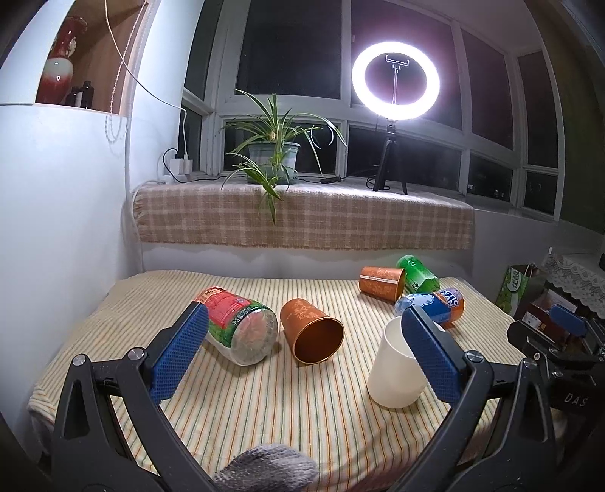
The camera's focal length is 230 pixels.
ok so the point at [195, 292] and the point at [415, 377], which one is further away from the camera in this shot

The point at [195, 292].

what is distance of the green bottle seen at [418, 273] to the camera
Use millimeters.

444 millimetres.

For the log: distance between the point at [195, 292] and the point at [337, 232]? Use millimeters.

336 millimetres.

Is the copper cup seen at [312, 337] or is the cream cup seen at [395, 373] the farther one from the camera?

The copper cup.

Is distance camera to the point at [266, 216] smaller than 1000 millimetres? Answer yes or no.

Yes.

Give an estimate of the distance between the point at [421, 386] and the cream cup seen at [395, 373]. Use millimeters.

44 millimetres.

